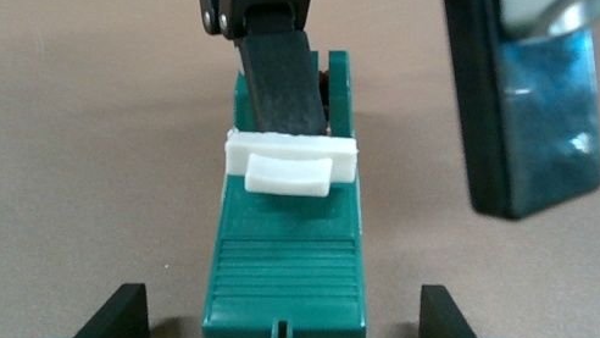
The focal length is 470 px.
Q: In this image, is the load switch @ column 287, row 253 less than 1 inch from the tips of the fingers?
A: no
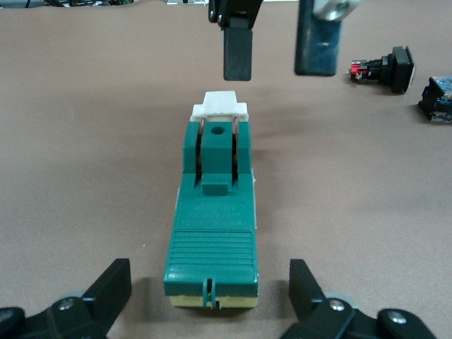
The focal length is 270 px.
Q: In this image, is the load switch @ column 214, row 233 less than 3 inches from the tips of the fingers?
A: yes
